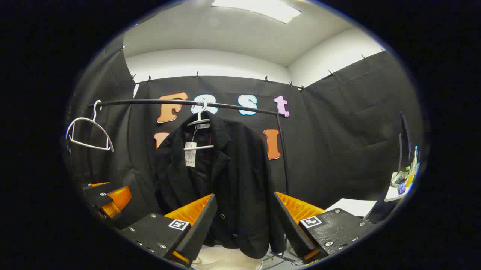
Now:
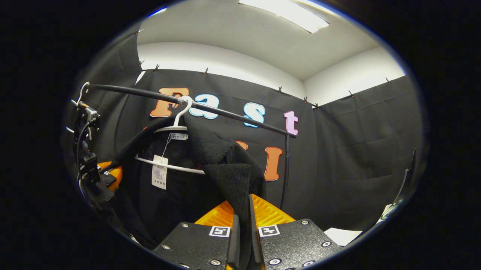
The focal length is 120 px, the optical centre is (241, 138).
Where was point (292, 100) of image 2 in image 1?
[279, 86]
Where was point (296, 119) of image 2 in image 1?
[285, 102]
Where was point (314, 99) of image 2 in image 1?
[299, 81]
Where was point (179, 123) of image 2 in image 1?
[202, 118]
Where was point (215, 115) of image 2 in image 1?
[216, 110]
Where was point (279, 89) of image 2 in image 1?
[265, 79]
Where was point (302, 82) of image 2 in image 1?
[286, 68]
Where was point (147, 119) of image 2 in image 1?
[155, 126]
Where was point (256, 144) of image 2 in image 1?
[256, 129]
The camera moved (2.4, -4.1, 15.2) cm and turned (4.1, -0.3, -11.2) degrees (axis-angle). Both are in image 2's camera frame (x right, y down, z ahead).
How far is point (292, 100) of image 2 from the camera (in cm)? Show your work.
Match in image 1: (279, 86)
Lens distortion: too large to triangulate
Estimated depth ≈ 115.1 cm
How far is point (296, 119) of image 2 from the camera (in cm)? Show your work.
Match in image 1: (285, 102)
Lens distortion: too large to triangulate
Estimated depth ≈ 109.1 cm
